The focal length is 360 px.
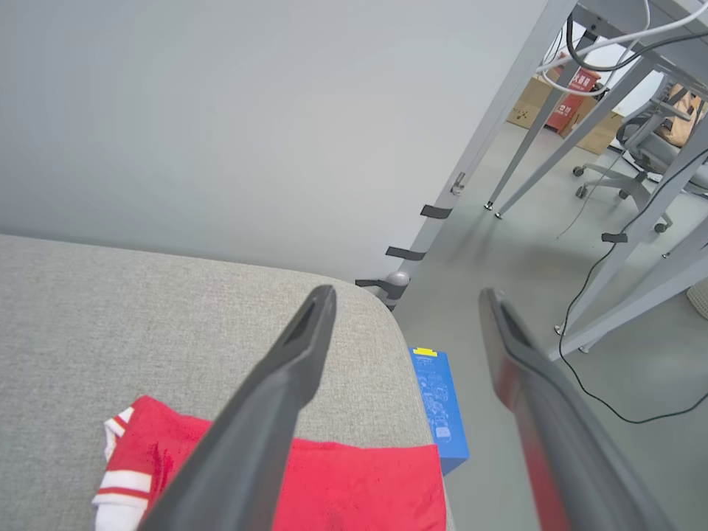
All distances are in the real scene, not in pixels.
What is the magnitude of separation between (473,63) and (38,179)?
0.538m

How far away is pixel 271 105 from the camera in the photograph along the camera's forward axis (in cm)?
42.1

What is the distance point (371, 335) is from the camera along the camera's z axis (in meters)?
0.393

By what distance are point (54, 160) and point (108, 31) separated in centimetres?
17.8

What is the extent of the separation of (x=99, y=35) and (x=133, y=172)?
0.154m

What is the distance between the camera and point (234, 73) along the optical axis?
15.60 inches

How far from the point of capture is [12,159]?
450 mm

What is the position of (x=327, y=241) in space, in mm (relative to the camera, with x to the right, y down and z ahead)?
(-41, -37, 572)

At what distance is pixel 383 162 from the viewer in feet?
1.573

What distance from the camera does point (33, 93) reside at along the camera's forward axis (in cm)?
40.0

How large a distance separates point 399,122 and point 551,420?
0.429 metres

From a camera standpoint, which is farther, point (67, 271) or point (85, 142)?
point (85, 142)

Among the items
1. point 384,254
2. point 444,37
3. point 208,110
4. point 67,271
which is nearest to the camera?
point 67,271

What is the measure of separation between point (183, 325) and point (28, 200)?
0.344m

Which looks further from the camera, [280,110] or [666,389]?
[666,389]

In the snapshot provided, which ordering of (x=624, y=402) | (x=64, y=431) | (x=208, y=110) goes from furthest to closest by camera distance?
1. (x=624, y=402)
2. (x=208, y=110)
3. (x=64, y=431)

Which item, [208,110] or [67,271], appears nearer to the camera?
[67,271]

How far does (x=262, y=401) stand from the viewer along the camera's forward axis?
7.3 cm

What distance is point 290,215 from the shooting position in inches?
21.01

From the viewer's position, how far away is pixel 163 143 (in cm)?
44.7

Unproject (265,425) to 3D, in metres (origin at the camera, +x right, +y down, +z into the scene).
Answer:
(-0.016, 0.030, 0.069)

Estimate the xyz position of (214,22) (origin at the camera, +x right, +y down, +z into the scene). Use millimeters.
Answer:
(-135, -238, 362)

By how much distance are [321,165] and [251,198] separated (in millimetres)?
107
